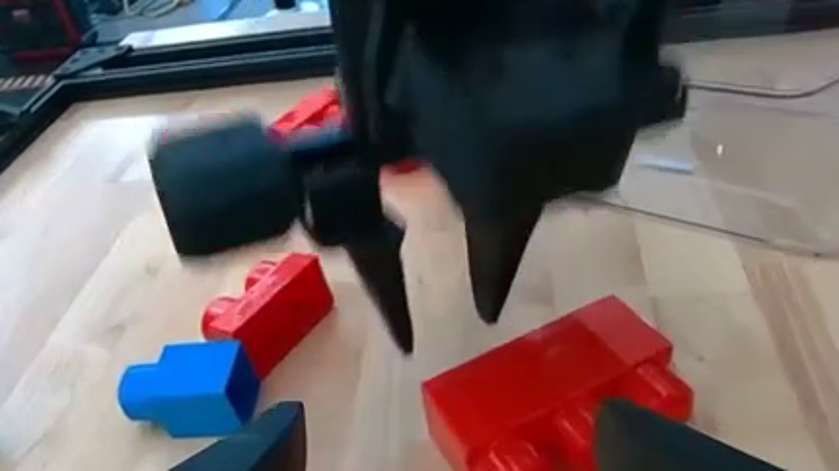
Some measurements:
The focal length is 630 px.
Reading the image from its top edge downward, does the red block at <283, 304> come after the small blue block at <193, 392>?
no

If the photo were rotated 180 degrees, which side would the small blue block at <193, 392> end up on, right or left?
right

